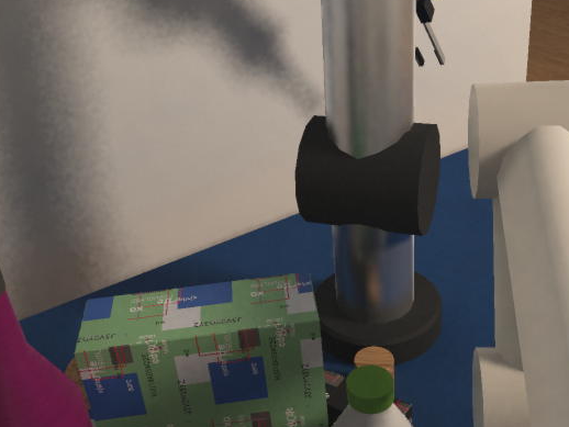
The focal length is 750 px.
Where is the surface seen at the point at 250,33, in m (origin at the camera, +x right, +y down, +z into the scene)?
(-0.044, -0.236, 0.978)

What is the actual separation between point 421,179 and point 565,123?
0.666 ft

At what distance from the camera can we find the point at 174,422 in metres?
0.54

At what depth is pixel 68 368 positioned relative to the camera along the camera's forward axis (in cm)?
64.7

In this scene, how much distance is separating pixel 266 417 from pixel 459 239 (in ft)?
1.56

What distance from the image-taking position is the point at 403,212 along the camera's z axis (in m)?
0.67

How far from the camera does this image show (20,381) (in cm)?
45.2

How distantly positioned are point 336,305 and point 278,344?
29.1cm

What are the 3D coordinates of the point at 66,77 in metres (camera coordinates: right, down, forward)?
(-0.255, -0.159, 0.879)

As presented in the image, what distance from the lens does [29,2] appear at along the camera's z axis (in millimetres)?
824

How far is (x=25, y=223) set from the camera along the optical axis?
36.57 inches

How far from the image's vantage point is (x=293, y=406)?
540mm

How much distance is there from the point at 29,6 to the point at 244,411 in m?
0.53

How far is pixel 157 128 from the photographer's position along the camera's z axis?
3.170 feet

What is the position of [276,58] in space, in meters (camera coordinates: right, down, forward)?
(-0.011, -0.210, 1.013)

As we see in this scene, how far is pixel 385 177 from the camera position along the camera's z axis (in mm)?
661
